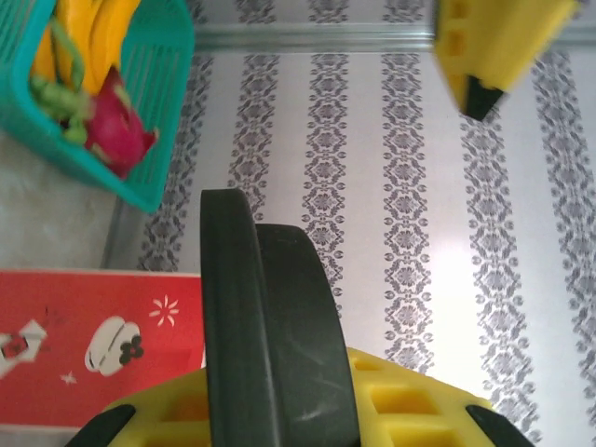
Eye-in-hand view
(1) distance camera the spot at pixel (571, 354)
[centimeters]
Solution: 51.7 centimeters.
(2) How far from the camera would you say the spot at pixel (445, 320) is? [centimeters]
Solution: 54.4 centimeters.
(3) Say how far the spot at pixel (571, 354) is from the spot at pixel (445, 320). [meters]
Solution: 0.177 meters.
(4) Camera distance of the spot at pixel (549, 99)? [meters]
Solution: 0.650 meters.
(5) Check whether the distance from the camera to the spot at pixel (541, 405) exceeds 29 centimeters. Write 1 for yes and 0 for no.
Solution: 1
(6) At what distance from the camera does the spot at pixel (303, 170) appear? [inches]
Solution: 25.3 inches.
